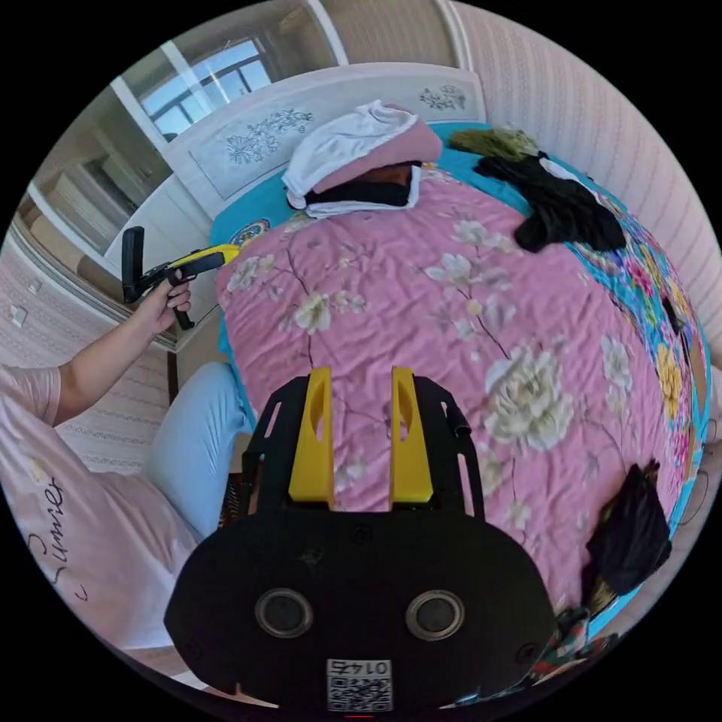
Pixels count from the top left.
Q1. Find the depth of the point at (180, 426). Roughly is fine. Reply in plain English.
A1. Close to 31 cm.

Q2. what is distance of the point at (284, 473) to the camera
Roughly is fine. Reply in plain English.
A2. 6 cm or so.

Q3. How far is the point at (511, 432) from where the picture was taken? Roughly is fine. Reply in plain English.
A3. 23 cm or so.

Q4. What's the range from the camera to the point at (402, 338)? Roughly is fine. Reply in plain English.
A4. The camera is 30 cm from the point at (402, 338).

Q5. Say how far the point at (284, 473) is from the point at (402, 338). Roughly is fine. Reply in plain English.
A5. Roughly 27 cm in a straight line.

